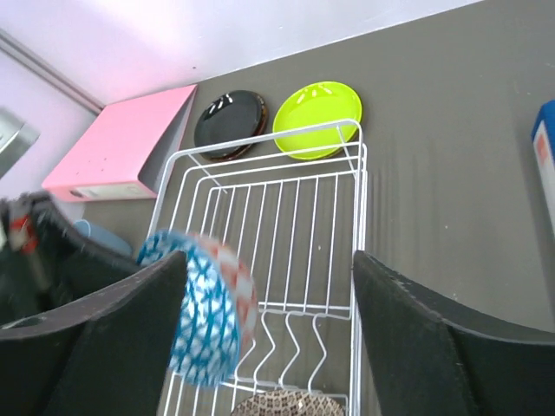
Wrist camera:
Aligning the TCP with the blue patterned bowl @ (205,348) requires a shift to the left.
In the gripper's forward direction, the gap from the tips to the rack @ (291,216) measures 0.255 m.
Taken left-right from the claw, the beige patterned bowl @ (280,402) is located 0.007 m right.
The left/right gap between the gripper fingers and the rack @ (291,216) measures 0.027 m right.
